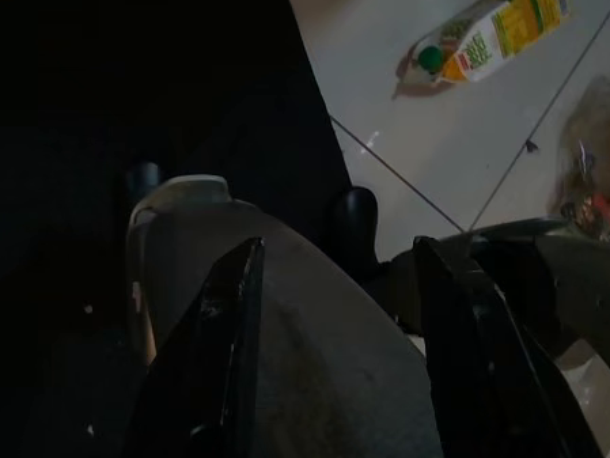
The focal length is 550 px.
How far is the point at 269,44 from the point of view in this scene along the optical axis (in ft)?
2.051

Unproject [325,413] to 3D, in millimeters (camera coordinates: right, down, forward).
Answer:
(4, 38, 115)

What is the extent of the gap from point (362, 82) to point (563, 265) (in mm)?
422

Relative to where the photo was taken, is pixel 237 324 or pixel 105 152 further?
pixel 105 152

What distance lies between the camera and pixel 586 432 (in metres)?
0.069

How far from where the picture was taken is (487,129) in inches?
30.20

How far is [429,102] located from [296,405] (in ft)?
2.174

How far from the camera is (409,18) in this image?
2.244ft

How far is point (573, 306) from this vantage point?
315mm

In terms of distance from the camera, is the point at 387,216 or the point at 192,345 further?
the point at 387,216

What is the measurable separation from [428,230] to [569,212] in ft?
0.786

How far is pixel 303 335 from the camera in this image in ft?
0.449

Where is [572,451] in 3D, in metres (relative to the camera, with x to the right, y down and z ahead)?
(0.032, 0.027, 0.067)

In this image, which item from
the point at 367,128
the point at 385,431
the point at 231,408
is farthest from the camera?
the point at 367,128

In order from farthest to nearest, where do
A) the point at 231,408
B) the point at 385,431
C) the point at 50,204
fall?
the point at 50,204
the point at 385,431
the point at 231,408

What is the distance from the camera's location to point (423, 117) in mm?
723

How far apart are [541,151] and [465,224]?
168mm

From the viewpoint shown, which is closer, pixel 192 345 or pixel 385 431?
pixel 192 345

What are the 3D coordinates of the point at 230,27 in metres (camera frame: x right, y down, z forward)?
(-0.084, -0.229, 0.604)

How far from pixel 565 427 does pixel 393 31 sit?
2.214ft

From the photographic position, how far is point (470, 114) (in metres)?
0.751

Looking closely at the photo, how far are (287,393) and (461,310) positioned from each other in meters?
0.048

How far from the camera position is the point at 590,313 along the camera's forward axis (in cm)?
30.2
